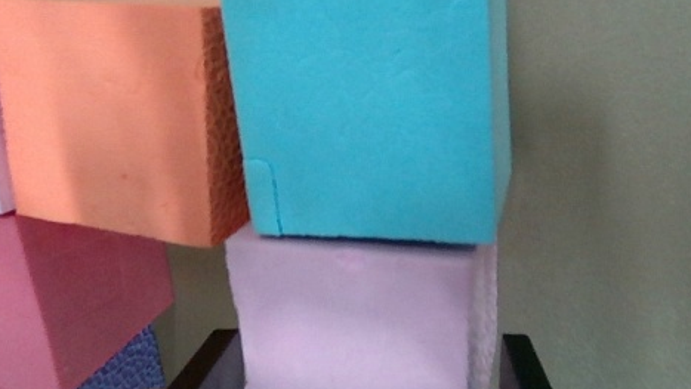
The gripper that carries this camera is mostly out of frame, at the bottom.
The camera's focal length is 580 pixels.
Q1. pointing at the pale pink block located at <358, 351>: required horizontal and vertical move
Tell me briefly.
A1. Approximately 0.001 m to the left and 0.018 m up.

